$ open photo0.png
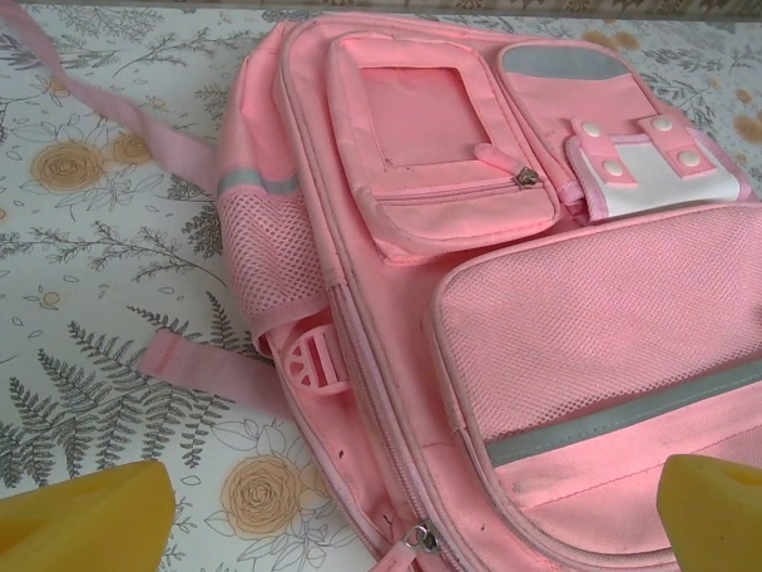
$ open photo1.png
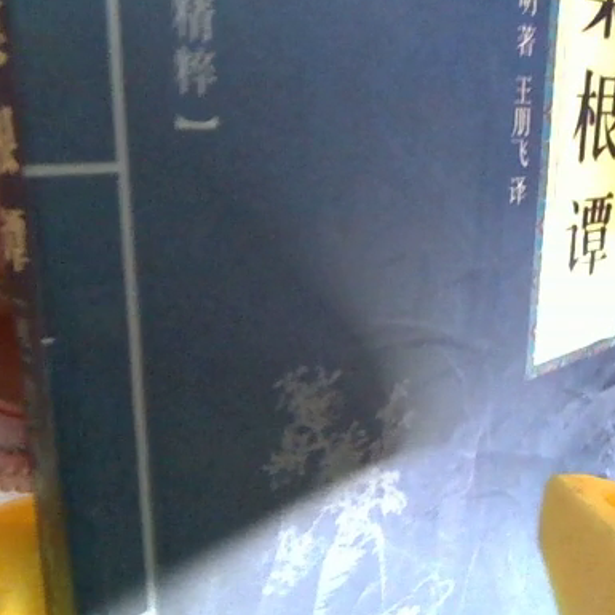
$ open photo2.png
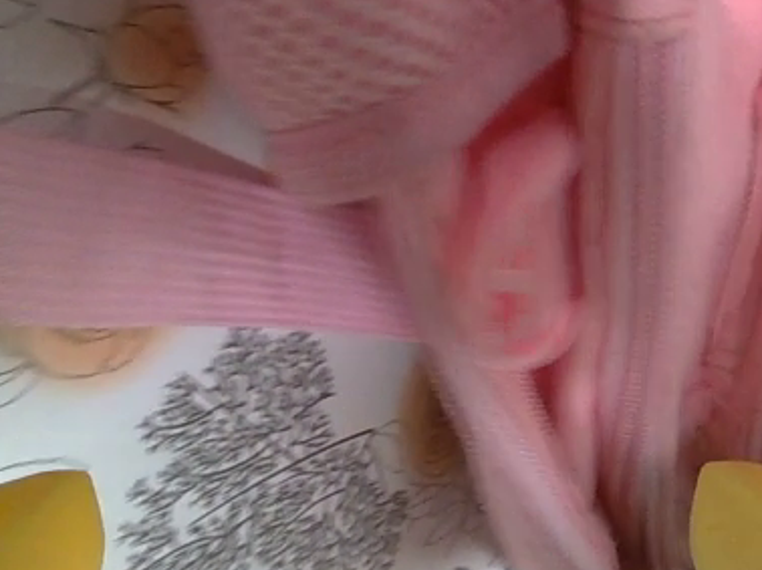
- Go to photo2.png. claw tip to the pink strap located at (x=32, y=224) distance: 65 mm
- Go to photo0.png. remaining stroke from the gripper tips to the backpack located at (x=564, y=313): 137 mm
